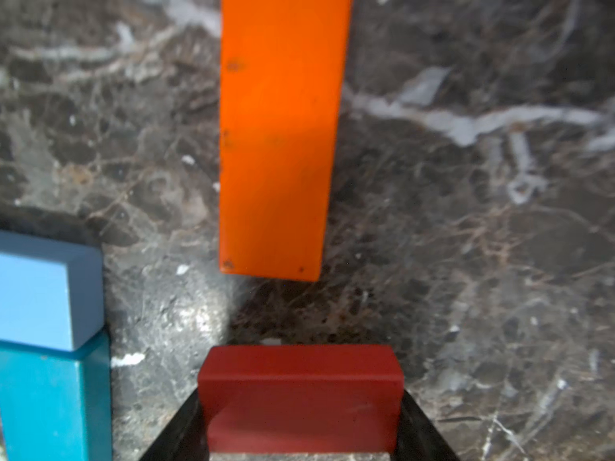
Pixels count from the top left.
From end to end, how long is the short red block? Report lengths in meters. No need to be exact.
0.06 m
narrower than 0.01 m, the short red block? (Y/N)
N
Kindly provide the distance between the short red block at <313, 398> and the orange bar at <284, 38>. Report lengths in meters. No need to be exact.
0.09 m
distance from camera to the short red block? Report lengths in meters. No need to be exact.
0.08 m
